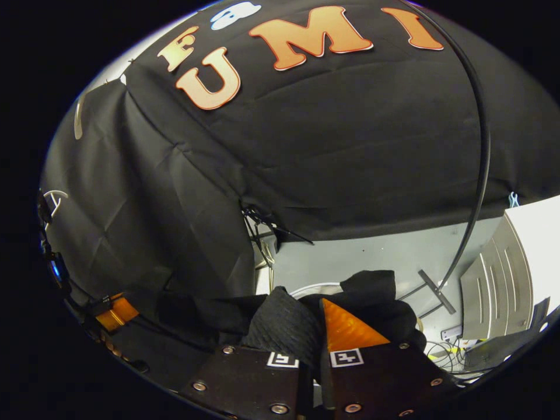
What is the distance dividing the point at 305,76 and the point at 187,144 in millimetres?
654

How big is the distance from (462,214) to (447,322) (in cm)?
74.4

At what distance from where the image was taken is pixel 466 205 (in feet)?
2.22

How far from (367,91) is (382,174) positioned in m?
0.44

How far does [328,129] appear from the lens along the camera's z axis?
0.68 metres

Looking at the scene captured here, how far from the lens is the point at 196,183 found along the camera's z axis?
0.94m

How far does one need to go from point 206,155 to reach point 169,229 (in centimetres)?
51.8

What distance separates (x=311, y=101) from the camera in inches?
23.60

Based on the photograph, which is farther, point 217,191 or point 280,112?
point 217,191

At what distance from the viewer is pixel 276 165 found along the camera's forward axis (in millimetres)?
885

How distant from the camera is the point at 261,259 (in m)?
1.41

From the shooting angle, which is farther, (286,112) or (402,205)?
(402,205)

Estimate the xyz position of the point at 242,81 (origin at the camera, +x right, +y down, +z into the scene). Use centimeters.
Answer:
(-18.4, -59.0, 58.1)

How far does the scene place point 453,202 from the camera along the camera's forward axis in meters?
0.71

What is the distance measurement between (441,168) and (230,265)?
139.4 cm

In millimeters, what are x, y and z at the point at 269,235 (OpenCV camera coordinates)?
(-91, 252, 1586)

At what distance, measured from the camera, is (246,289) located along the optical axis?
120.3cm

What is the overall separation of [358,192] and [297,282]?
2.603 feet

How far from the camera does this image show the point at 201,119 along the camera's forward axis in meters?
0.75

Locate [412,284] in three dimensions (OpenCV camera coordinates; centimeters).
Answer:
(72.4, 48.4, 76.4)

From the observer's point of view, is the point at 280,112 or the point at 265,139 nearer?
the point at 280,112
